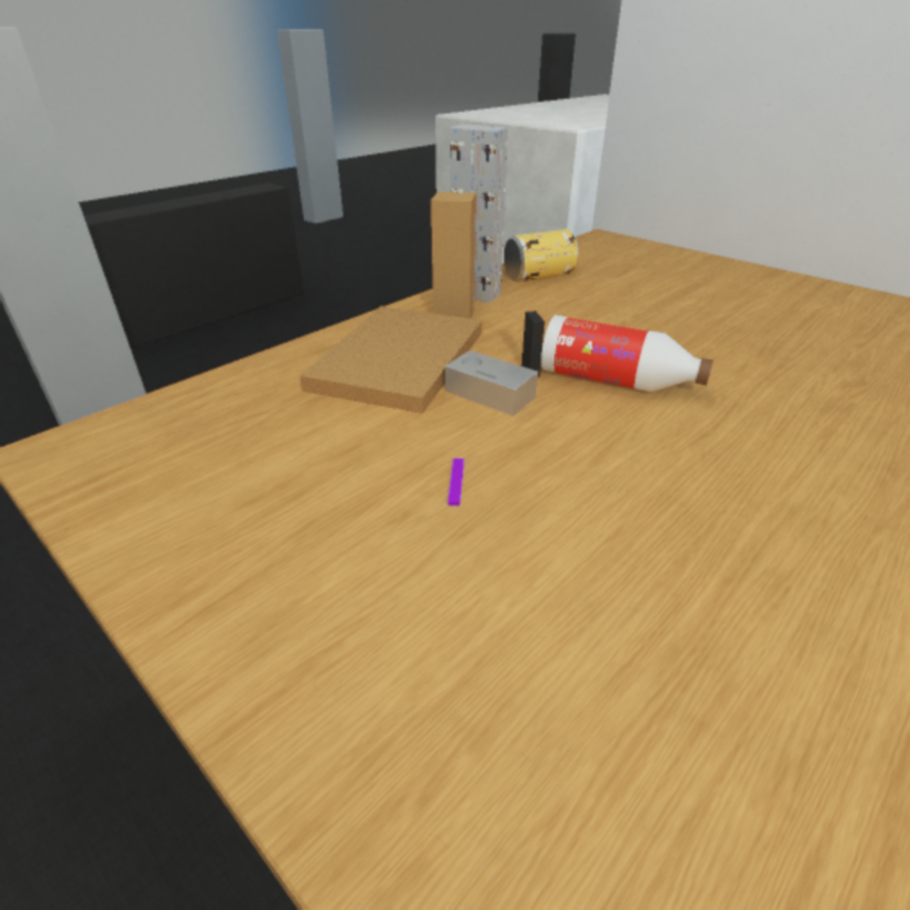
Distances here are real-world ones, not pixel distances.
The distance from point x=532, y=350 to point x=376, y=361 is 0.190 m.
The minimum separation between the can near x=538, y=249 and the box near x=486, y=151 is 0.052 m.
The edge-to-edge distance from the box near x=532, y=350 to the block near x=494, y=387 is 0.034 m.
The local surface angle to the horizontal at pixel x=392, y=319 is 0°.
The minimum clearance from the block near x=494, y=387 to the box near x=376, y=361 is 0.006 m.
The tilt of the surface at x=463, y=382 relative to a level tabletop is 89°.
